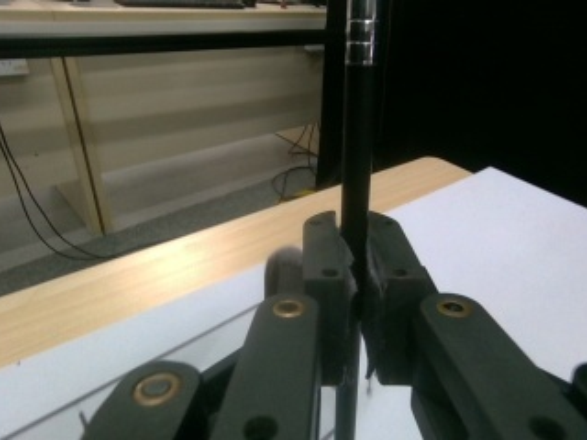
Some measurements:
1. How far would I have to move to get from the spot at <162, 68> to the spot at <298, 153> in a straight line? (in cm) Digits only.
102.4
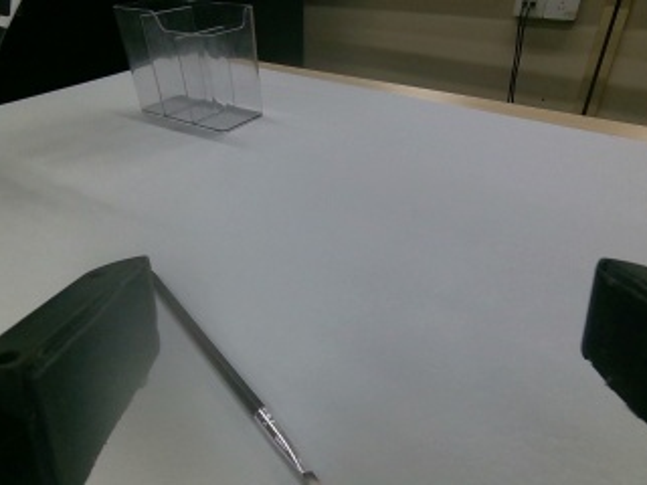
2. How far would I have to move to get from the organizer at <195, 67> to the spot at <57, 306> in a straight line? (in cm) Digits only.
36.3
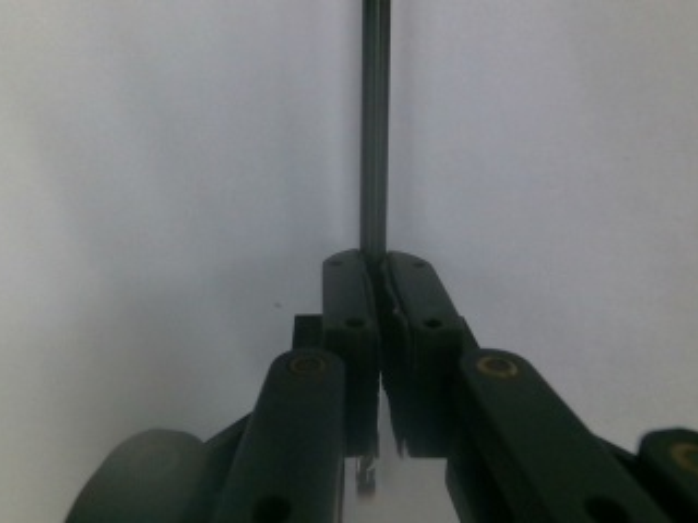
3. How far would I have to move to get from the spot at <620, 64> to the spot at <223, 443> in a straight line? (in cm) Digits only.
11.6
